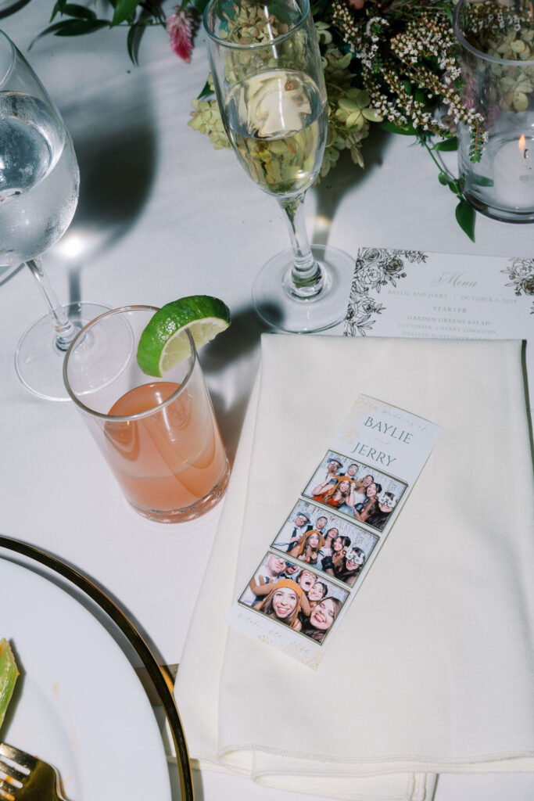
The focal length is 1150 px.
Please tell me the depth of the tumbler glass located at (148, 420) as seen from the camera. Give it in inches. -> Maybe 19.5 inches.
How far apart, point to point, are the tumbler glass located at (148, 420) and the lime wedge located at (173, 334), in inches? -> Roughly 1.6 inches in a straight line.
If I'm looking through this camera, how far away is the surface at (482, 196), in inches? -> Around 24.4 inches.
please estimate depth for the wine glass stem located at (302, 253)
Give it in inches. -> Close to 23.8 inches.
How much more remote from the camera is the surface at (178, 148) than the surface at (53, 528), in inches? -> Something like 5.6 inches.
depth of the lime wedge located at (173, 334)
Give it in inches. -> About 19.9 inches.
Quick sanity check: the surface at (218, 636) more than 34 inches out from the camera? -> no
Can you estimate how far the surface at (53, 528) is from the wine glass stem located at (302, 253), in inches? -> Estimated: 7.5 inches.
